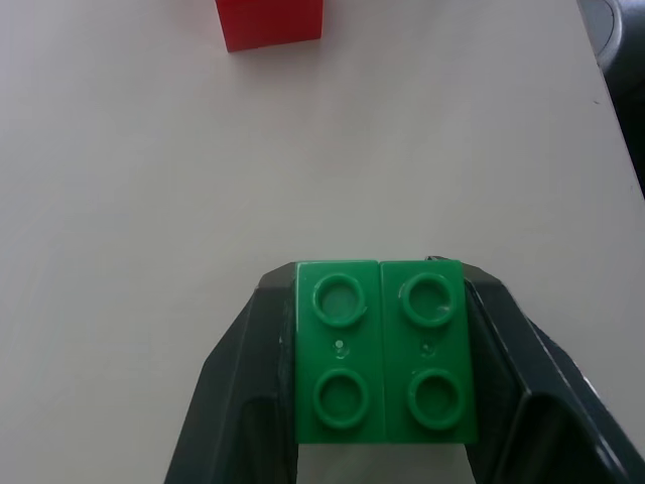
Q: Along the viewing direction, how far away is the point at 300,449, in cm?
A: 8.6 centimeters
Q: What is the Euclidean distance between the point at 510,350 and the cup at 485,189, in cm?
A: This photo doesn't show any cup.
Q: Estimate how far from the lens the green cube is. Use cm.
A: 7.0 centimeters
